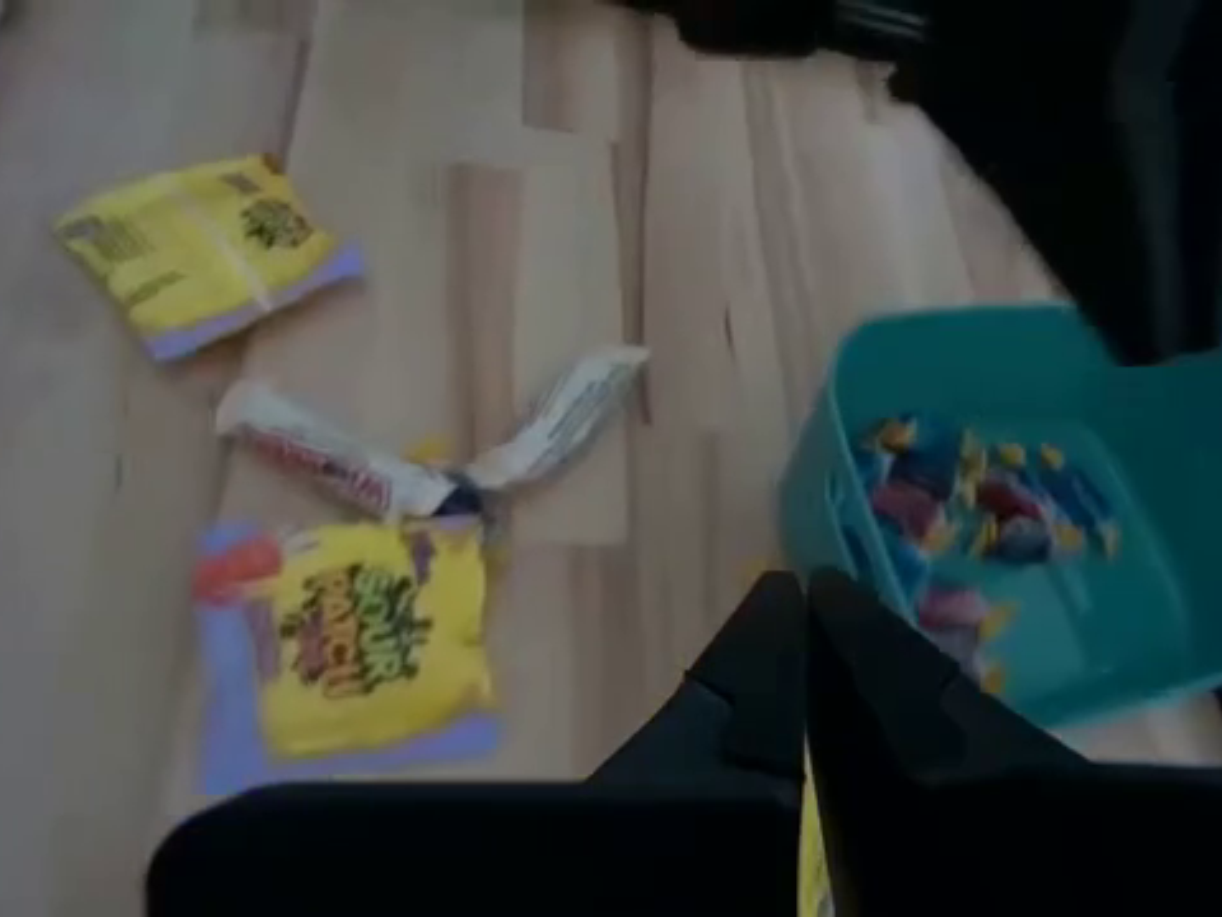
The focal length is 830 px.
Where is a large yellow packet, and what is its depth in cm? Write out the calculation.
Pixel: (199, 243)
Opposite edges: (108, 292), (298, 201)
Span in the image = √((298 − 108)² + (292 − 201)²) = 211 px
Physical span ≈ 7.2 cm
Distance from the camera = focal length × physical span ÷ span in the image = 830 × 7.2 ÷ 211 = 28.3 cm
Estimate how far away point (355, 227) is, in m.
0.329
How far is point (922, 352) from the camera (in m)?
0.307
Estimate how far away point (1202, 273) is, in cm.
16.2
